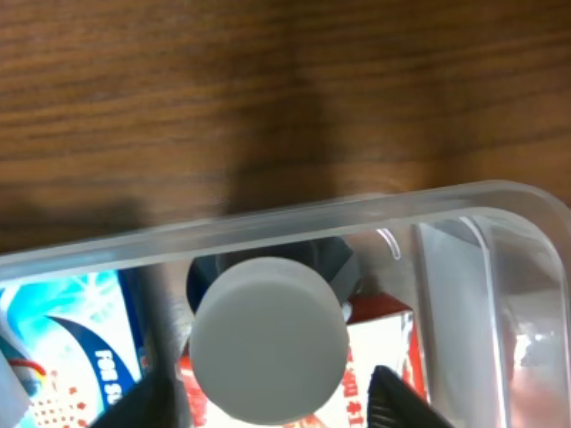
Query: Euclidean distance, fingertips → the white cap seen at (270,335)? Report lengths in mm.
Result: Around 17 mm, I'd say.
